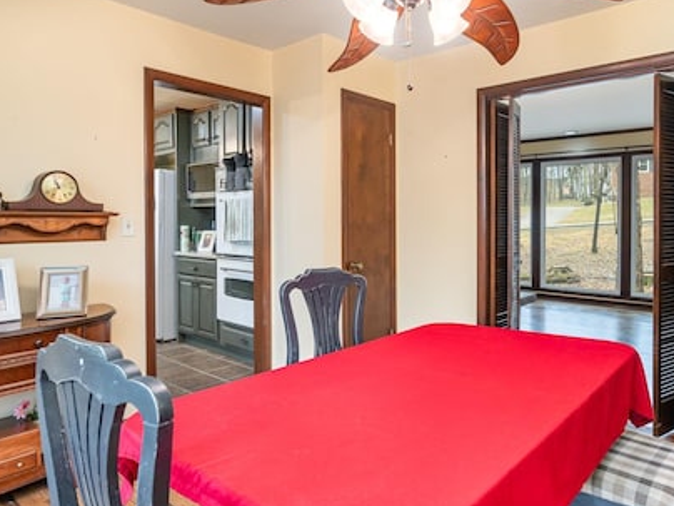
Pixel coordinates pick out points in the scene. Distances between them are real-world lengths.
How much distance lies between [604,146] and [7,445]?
7.38 meters

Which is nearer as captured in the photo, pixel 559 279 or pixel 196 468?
pixel 196 468

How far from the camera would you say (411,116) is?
12.9 ft

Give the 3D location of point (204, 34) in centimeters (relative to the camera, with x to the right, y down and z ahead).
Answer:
(-86, -144, 344)

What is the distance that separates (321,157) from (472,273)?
1.34 m

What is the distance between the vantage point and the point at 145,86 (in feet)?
10.5

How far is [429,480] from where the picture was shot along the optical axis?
97 centimetres

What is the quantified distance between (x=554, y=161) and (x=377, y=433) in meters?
7.56

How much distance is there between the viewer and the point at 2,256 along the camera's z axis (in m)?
2.74

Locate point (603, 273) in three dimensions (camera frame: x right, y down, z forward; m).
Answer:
(4.04, 0.30, 7.40)

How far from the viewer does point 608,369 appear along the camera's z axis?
1.62m

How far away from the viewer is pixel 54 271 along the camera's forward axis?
2.65 m

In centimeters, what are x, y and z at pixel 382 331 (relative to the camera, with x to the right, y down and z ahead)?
(37, 60, 396)

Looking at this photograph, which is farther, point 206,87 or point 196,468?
point 206,87

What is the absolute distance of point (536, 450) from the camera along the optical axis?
1083mm

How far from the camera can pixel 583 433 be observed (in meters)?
1.31

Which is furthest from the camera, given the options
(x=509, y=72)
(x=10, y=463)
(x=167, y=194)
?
(x=167, y=194)

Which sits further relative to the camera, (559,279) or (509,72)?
(559,279)

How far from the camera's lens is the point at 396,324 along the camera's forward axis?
4.08 meters

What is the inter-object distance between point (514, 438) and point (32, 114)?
2.79 metres

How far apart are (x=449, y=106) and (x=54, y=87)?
246cm

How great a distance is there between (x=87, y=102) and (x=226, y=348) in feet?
8.79

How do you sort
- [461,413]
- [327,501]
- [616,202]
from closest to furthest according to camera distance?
[327,501] < [461,413] < [616,202]
